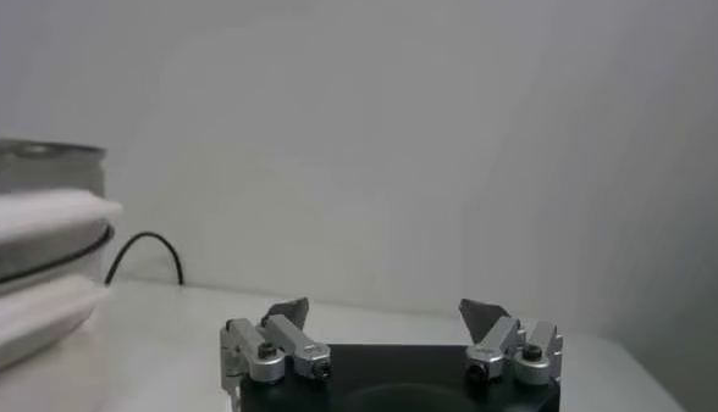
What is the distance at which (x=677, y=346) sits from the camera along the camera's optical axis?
20.11 inches

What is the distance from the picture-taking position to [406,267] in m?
0.554

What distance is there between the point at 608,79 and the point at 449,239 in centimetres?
27.0

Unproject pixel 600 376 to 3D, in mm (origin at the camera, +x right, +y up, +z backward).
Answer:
(270, -190, -435)

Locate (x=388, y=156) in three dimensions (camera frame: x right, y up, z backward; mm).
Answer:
(40, 65, -531)

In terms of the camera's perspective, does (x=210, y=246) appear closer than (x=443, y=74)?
No

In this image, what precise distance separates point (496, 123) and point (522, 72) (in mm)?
67

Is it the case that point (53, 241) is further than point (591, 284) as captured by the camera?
No

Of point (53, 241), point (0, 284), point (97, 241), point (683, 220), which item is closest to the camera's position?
point (0, 284)

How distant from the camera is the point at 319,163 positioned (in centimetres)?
55.0

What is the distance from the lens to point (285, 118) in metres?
0.550

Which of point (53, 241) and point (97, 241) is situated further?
point (97, 241)

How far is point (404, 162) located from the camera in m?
0.528

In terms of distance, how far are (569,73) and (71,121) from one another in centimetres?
70.9

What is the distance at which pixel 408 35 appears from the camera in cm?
49.9

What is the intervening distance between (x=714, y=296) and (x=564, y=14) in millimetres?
401

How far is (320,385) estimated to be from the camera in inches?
5.38

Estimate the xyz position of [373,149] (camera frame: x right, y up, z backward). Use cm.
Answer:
(1.9, 7.5, -53.3)

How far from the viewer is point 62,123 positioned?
623 mm

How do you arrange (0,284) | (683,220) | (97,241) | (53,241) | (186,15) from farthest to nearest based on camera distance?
(186,15) > (683,220) > (97,241) > (53,241) > (0,284)

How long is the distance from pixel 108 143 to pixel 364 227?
0.414m

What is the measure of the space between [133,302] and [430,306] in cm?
41.2

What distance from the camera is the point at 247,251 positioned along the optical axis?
59.3 cm
